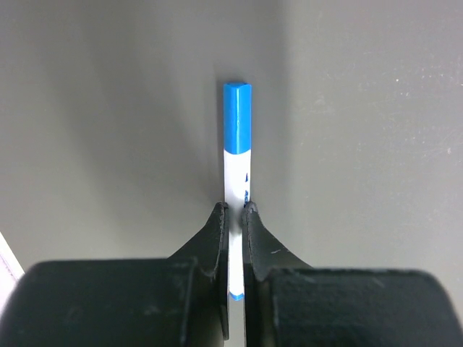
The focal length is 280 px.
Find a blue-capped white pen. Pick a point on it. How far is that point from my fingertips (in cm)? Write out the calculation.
Where the fingertips would meet: at (236, 210), depth ~ 14.9 cm
Blue-capped white pen: at (236, 92), depth ~ 11.4 cm
Forward = object depth - fingertip depth = 11.4 - 14.9 = -3.5 cm
Right of the fingertips ~ 0.0 cm
Down from the fingertips ~ -5.2 cm
Straight-line distance = sqrt(forward**2 + right**2 + down**2) = sqrt((-3.5)**2 + 0.0**2 + (-5.2)**2) = 6.3 cm
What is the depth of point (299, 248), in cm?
16.0
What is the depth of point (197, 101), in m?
0.128
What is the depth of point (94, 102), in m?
0.130
